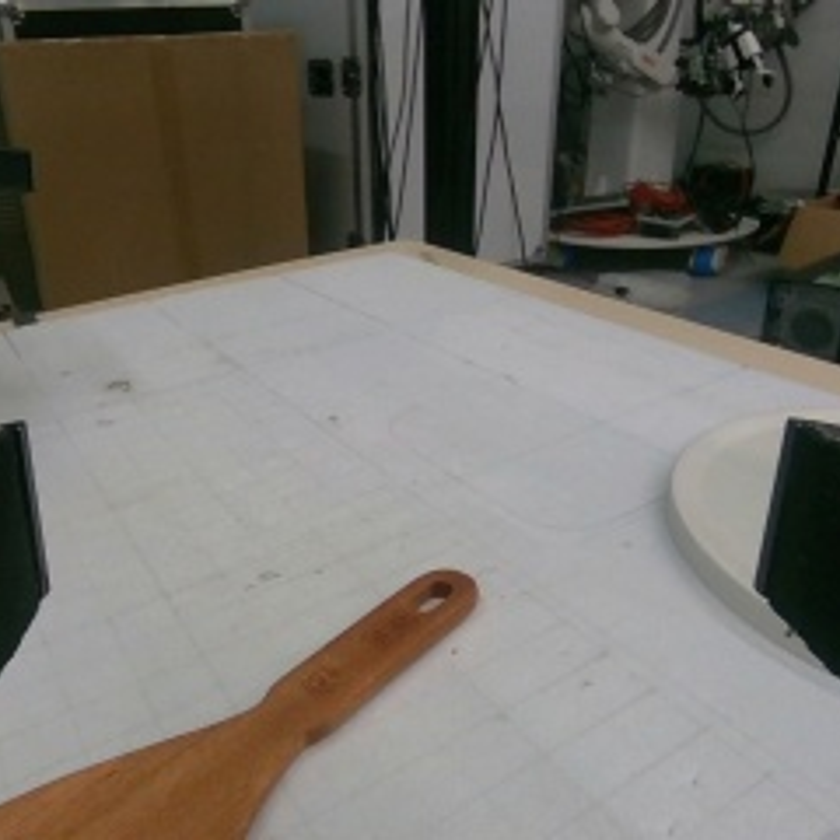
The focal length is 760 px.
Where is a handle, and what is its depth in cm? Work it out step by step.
Pixel: (348, 673)
Edge pixels: (355, 627), (393, 677)
Size in the image = √((393 - 355)² + (677 - 627)²) = 63 px
Real size ≈ 2.2 cm
Depth = focal length · real size / size in the image = 760 · 2.2 / 63 = 26.5 cm
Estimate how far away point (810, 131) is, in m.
2.988
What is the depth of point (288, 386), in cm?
48.9
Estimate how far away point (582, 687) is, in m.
0.248
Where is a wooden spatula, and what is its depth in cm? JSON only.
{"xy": [187, 789], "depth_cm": 21.6}
